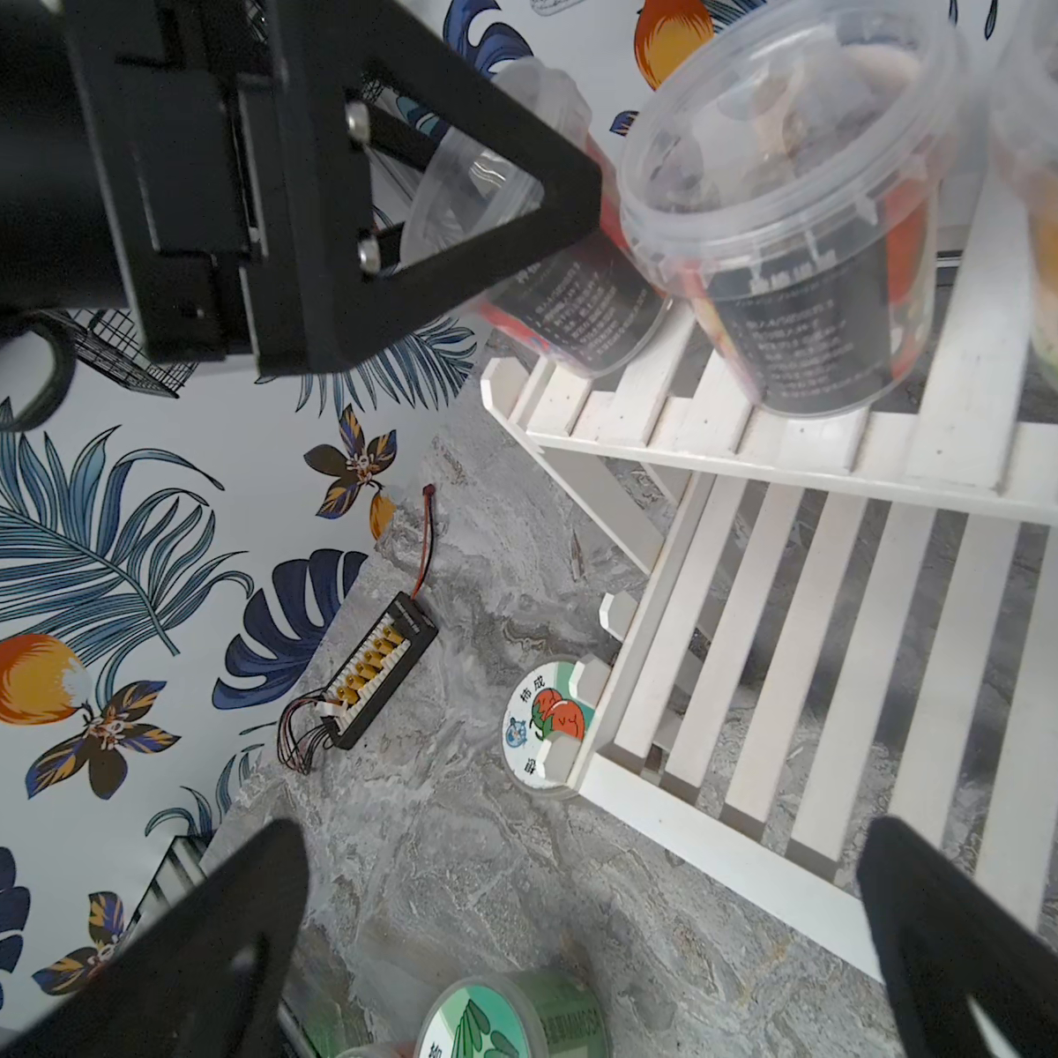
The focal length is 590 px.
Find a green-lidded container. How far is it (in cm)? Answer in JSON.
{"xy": [519, 1016], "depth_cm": 31.7}
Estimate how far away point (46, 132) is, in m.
0.12
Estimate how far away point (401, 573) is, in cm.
65.8
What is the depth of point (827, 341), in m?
0.13
